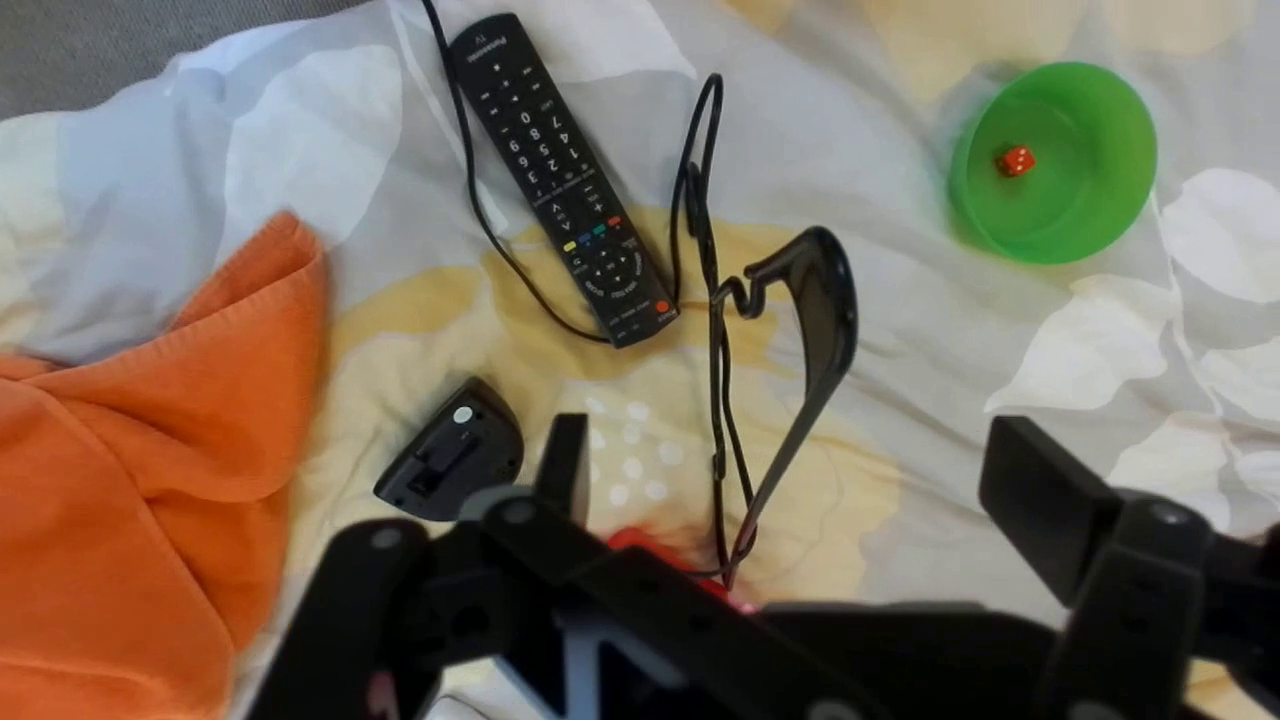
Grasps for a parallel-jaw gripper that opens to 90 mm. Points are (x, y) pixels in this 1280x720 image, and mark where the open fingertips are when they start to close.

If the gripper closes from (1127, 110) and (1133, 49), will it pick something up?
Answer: No

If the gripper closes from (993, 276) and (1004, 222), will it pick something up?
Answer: Yes

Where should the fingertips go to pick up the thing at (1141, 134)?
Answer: [[1042, 109], [1051, 48]]

